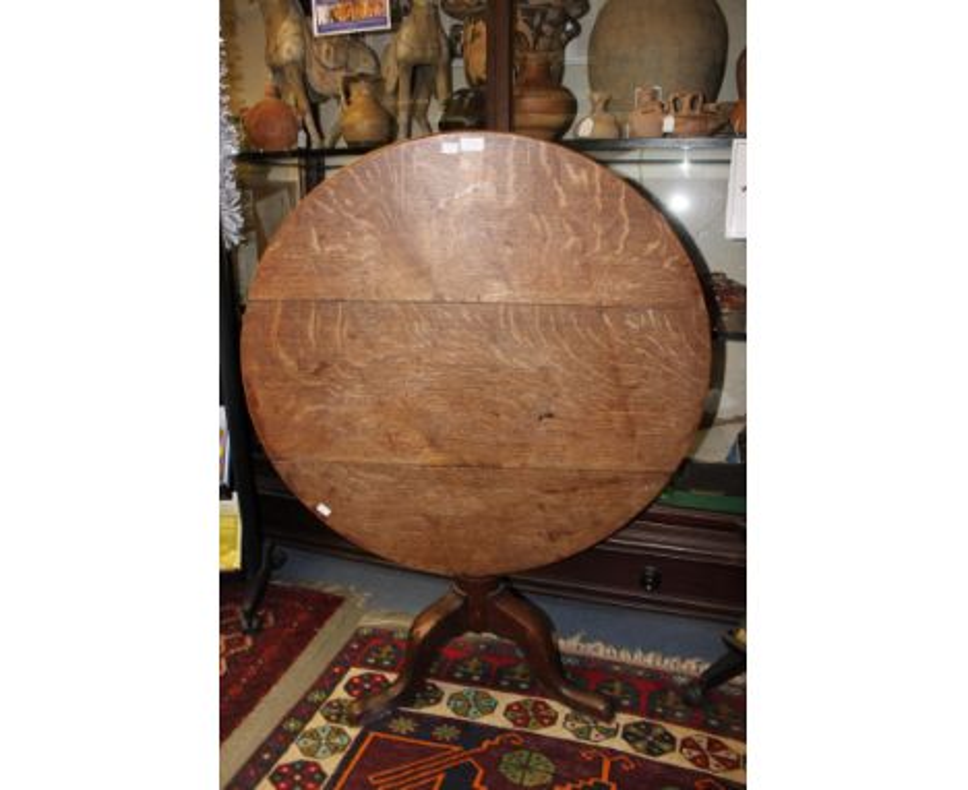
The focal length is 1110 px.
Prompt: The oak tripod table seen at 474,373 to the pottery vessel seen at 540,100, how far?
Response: My estimate is 78.5 cm.

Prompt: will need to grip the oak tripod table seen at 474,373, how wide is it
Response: I'd put it at 82.6 cm.

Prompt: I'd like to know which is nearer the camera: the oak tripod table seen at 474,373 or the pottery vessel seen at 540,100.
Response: The oak tripod table is closest.

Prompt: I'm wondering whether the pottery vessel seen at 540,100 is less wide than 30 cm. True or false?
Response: True.

